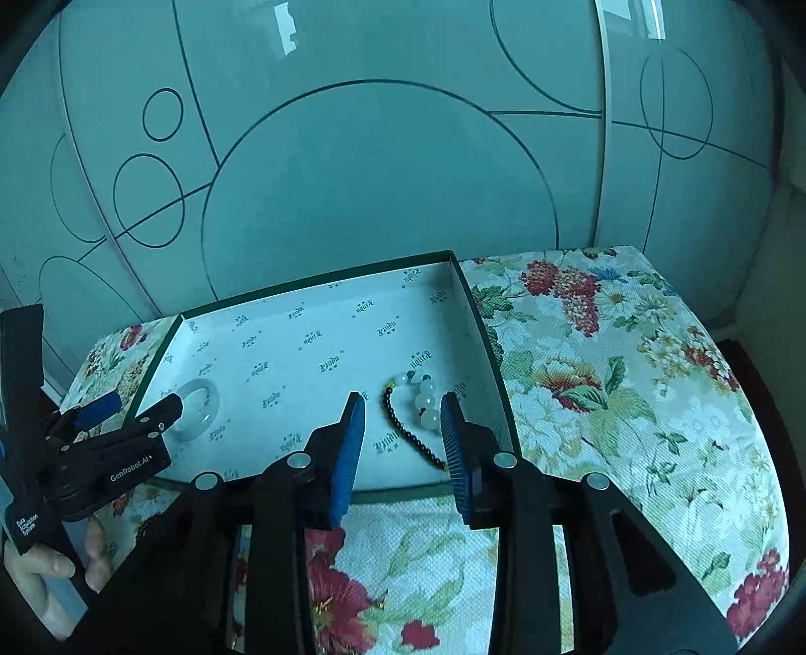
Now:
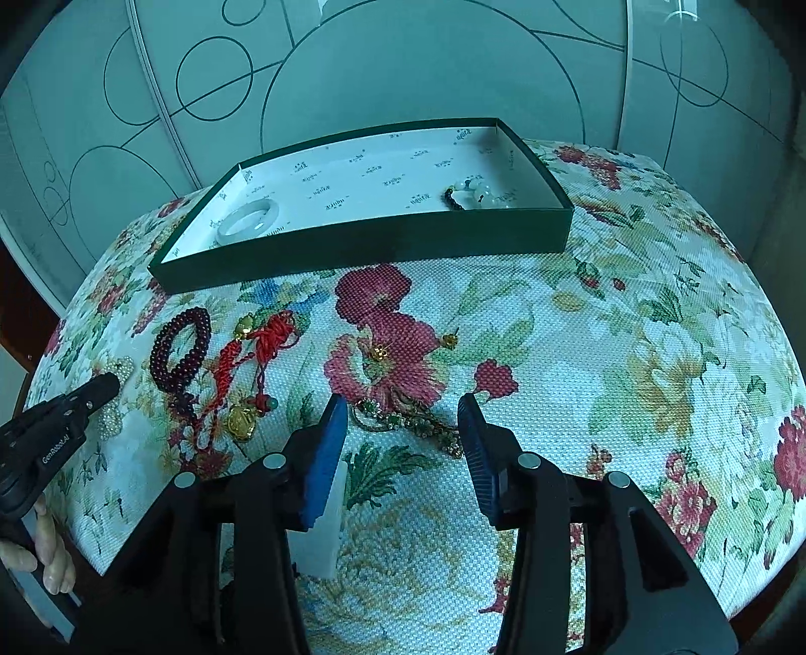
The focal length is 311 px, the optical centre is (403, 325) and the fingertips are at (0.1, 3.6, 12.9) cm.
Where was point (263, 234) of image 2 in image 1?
[207, 432]
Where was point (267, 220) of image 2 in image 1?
[210, 412]
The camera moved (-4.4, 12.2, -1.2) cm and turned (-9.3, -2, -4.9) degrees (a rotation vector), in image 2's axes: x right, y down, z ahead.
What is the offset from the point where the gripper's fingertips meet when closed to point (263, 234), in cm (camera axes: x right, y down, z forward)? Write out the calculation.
Same point in image 1: (207, 432)
Lens distortion: too large to triangulate
Depth ≈ 25.2 cm
Right of the camera ≈ -12.6 cm
Down from the camera ≈ -8.2 cm
Offset = (right, down, depth) − fingertips = (-12.6, -8.2, 25.2) − (0.1, 3.6, 12.9) = (-12.7, -11.8, 12.3) cm
Between the fingers? no
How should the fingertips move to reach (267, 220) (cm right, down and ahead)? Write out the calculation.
Same point in image 1: (210, 412)
Lens distortion: too large to triangulate
Depth ≈ 25.3 cm
Right of the camera ≈ -12.4 cm
Down from the camera ≈ -9.5 cm
Offset = (right, down, depth) − fingertips = (-12.4, -9.5, 25.3) − (0.1, 3.6, 12.9) = (-12.5, -13.1, 12.4) cm
Between the fingers? no
